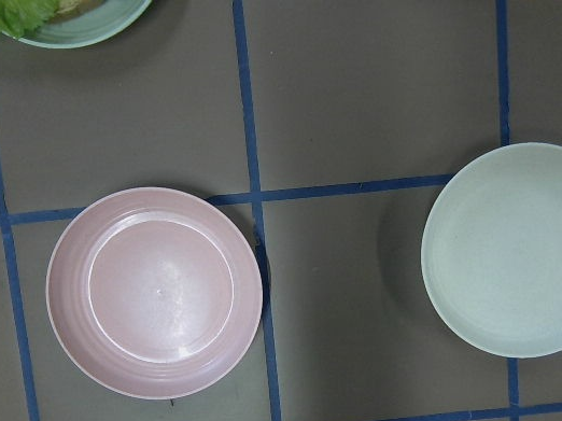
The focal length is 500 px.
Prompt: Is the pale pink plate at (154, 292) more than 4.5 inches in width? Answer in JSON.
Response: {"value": true}

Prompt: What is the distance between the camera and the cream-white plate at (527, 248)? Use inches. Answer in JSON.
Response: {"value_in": 19.1}

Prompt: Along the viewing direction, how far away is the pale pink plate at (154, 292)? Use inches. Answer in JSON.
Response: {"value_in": 19.3}

